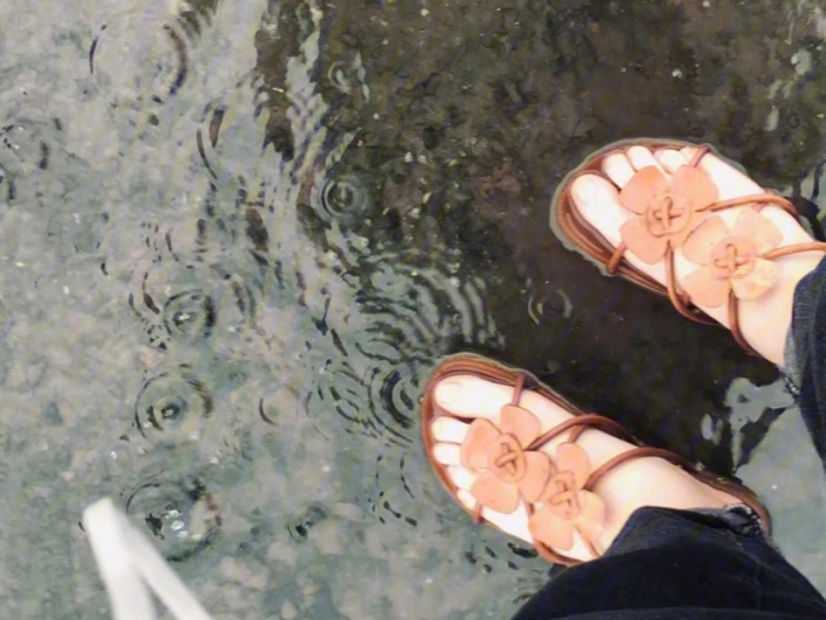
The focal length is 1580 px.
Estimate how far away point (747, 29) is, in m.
0.905
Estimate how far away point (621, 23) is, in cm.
90.2
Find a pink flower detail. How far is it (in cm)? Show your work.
Pixel: (567, 503)
Endpoints: (562, 553), (576, 443)
Size in pixels = sqrt((576 - 562)^2 + (553 - 443)^2) = 111 px
Real size ≈ 6.4 cm
Depth = focal length * real size / size in pixels = 1580 * 6.4 / 111 = 91.1 cm
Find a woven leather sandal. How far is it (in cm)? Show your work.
Pixel: (540, 464)
Endpoints: (422, 420), (768, 531)
Size in pixels = sqrt((768 - 422)^2 + (531 - 420)^2) = 363 px
Real size ≈ 20.9 cm
Depth = focal length * real size / size in pixels = 1580 * 20.9 / 363 = 91.0 cm
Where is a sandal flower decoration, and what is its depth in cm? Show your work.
Pixel: (532, 478)
Endpoints: (471, 424), (596, 536)
Size in pixels = sqrt((596 - 471)^2 + (536 - 424)^2) = 168 px
Real size ≈ 9.7 cm
Depth = focal length * real size / size in pixels = 1580 * 9.7 / 168 = 91.2 cm
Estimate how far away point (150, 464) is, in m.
0.893
